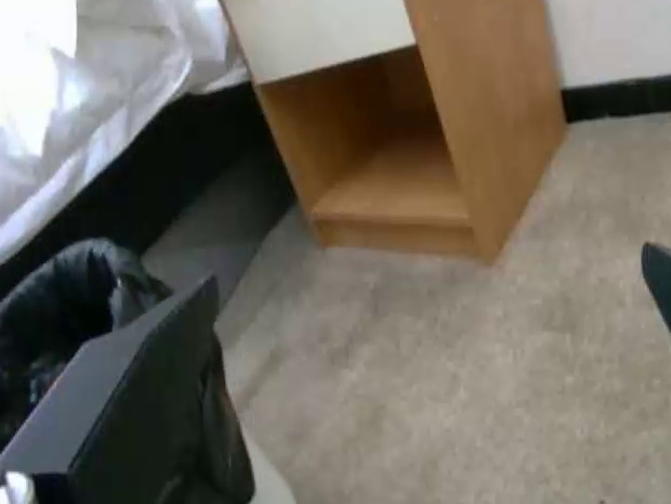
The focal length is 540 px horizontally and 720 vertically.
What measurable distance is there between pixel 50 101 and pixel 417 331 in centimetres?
55.6

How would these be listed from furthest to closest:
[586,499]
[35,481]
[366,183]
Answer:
[366,183]
[586,499]
[35,481]

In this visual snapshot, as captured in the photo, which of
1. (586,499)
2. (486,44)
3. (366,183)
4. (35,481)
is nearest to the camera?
(35,481)

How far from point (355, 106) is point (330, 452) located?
1.891 ft

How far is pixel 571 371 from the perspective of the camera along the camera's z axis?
1.926ft

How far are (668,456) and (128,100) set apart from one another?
0.774 meters

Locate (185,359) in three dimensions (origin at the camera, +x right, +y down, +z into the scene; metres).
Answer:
(-0.031, 0.017, 0.118)

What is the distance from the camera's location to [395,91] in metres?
1.153

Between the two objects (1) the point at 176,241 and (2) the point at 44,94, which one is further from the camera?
(1) the point at 176,241

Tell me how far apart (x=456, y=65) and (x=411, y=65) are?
40.0 cm

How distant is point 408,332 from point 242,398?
0.280 metres

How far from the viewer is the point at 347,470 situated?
2.171 feet

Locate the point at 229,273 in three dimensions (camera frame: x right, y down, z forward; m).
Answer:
(-0.213, 0.032, 1.130)

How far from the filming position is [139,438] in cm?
9.9

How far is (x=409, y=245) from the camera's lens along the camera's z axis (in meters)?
0.900

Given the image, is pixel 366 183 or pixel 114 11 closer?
pixel 114 11

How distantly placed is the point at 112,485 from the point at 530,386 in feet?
1.908

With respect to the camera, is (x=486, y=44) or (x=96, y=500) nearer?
(x=96, y=500)

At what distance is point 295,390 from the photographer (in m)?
0.816

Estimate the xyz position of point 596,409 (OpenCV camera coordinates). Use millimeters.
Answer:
(273, 123, 540)

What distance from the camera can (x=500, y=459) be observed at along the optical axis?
0.563 metres

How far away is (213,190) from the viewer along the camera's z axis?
1109 millimetres

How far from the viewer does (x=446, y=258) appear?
2.768ft
